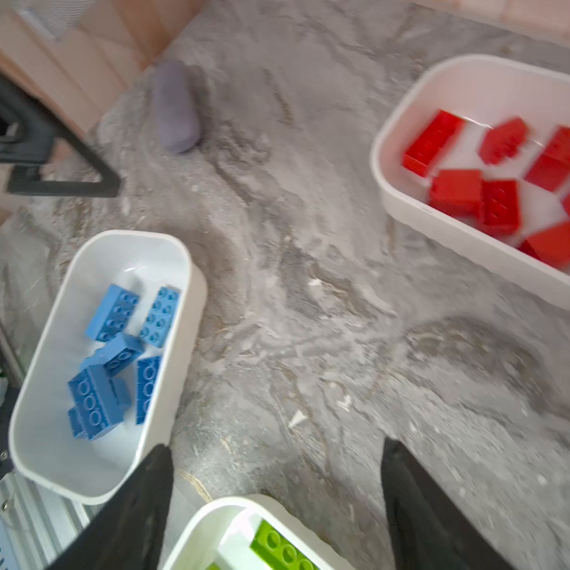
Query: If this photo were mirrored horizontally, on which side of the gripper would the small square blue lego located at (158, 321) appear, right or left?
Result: Right
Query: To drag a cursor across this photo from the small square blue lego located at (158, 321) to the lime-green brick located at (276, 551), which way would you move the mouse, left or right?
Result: Right
